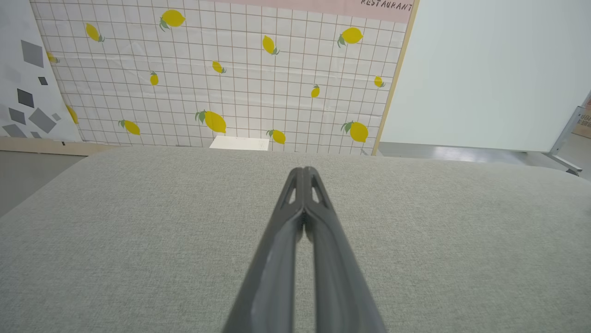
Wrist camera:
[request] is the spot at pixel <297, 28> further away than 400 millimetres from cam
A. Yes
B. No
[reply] A. Yes
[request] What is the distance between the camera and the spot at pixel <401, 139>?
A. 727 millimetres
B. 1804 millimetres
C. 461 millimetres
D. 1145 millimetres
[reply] D. 1145 millimetres
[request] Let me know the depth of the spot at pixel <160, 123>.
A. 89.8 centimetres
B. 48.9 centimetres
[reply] A. 89.8 centimetres
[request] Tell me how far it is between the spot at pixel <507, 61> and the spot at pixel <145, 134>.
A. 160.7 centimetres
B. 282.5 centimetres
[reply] A. 160.7 centimetres
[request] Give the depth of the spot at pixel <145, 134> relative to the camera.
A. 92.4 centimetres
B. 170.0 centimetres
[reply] A. 92.4 centimetres
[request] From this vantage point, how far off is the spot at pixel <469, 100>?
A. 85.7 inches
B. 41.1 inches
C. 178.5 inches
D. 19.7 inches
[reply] B. 41.1 inches
